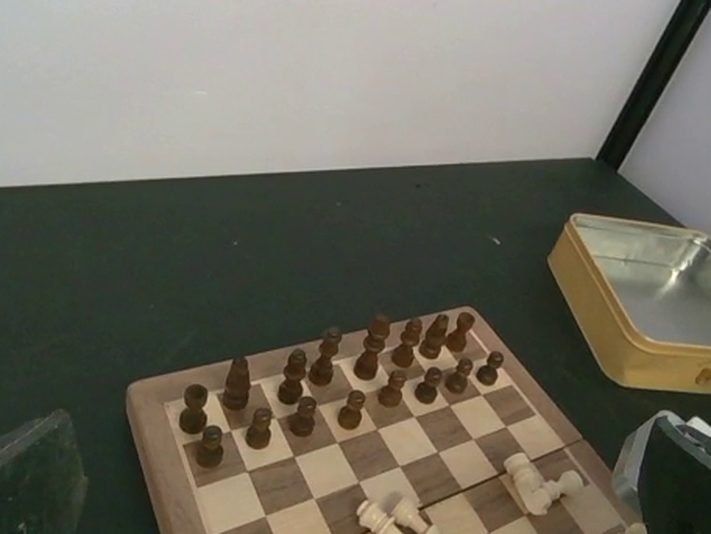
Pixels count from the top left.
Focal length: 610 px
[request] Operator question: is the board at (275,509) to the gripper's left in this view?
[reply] Yes.
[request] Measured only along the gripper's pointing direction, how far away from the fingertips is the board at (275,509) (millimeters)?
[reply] 176
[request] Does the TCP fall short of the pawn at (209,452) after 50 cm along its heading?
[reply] No.
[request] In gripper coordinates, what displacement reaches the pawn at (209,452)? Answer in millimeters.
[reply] left: 91; down: 191; forward: 195
